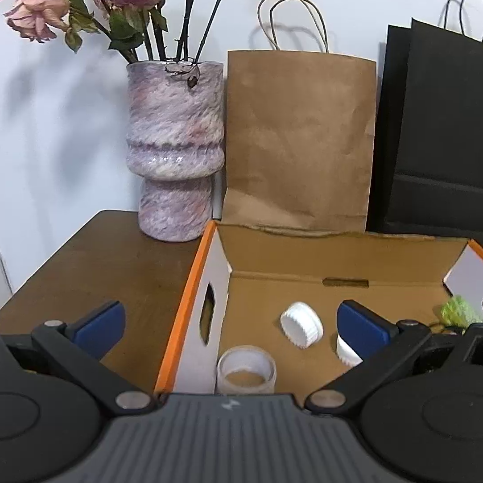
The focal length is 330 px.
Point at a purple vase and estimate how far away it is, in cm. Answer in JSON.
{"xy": [175, 135], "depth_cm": 37.8}
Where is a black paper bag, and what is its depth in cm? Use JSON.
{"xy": [460, 123], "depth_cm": 33.7}
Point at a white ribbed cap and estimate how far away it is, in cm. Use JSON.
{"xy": [301, 324], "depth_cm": 27.2}
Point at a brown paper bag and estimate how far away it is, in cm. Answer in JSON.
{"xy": [299, 111], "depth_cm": 41.2}
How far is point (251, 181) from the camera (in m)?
0.462
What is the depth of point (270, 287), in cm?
36.9
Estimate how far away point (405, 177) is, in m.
0.376
